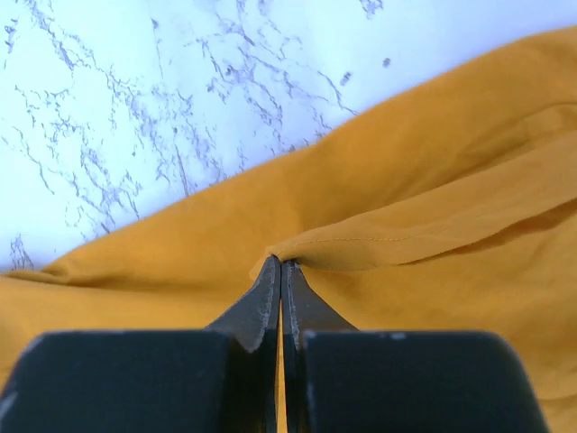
Of the two, the surface at (330, 243) and the surface at (32, 160), which one is farther back?
A: the surface at (330, 243) B: the surface at (32, 160)
B
Is the surface at (134, 264) or the surface at (547, 276) the nearer one?
A: the surface at (134, 264) B: the surface at (547, 276)
B
Where along the depth axis is the surface at (68, 82), counting from the camera?
A: 41 cm B: 18 cm C: 12 cm D: 27 cm
D
depth from camera for the surface at (287, 132)
A: 214 cm B: 102 cm C: 49 cm D: 23 cm
D
In this picture, how far from the camera is the surface at (194, 304)?
A: 10 cm B: 15 cm C: 23 cm
C
In three-dimensional space, how far apart are the surface at (68, 82) and the surface at (287, 132)?
A: 8 cm B: 18 cm C: 12 cm D: 28 cm
B
